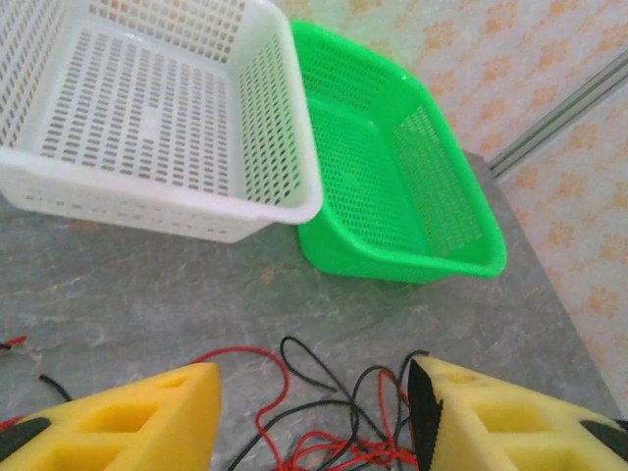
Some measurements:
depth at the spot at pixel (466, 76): 65.4 cm
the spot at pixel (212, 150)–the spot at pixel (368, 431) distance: 32.9 cm
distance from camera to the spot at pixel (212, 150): 43.2 cm
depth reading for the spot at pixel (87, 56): 41.6 cm
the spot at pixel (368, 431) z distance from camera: 35.1 cm
